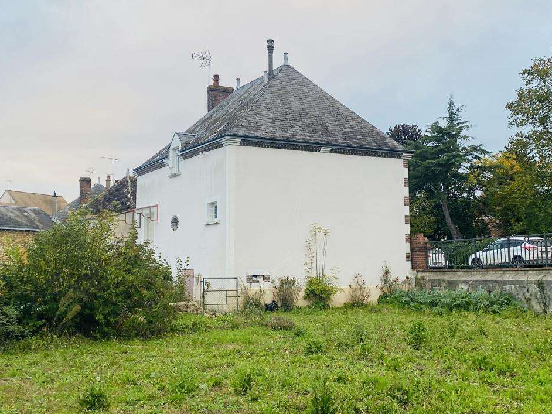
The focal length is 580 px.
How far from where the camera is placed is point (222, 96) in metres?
31.4

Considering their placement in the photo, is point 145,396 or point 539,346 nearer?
point 145,396

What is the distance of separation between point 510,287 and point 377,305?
15.6 feet

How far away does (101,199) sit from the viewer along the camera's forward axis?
36.9 metres

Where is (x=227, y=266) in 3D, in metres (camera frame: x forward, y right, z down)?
(20.35, -1.73, 2.09)

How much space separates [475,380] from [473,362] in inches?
45.3

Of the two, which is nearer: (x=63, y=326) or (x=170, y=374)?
(x=170, y=374)

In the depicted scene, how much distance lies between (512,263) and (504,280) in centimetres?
79

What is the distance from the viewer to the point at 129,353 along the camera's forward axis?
38.3 ft

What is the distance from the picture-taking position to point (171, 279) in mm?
15080

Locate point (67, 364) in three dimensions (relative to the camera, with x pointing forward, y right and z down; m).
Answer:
(10.50, -3.82, 2.89)

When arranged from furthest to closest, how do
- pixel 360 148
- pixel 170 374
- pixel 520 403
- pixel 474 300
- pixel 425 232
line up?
1. pixel 425 232
2. pixel 360 148
3. pixel 474 300
4. pixel 170 374
5. pixel 520 403

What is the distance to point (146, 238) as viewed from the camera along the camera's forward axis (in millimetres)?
27208

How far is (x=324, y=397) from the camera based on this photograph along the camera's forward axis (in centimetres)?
697

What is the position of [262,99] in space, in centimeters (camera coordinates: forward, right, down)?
(2297, -53, -431)

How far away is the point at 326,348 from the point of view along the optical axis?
37.6 ft

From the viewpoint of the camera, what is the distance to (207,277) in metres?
20.7

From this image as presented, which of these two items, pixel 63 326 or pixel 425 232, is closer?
pixel 63 326

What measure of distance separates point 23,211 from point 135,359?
34.5 metres

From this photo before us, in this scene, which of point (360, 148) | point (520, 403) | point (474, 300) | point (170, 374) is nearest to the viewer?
point (520, 403)

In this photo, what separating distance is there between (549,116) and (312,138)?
18.1m

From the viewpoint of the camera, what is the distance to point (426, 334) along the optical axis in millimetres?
12140

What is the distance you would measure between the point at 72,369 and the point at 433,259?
1633cm
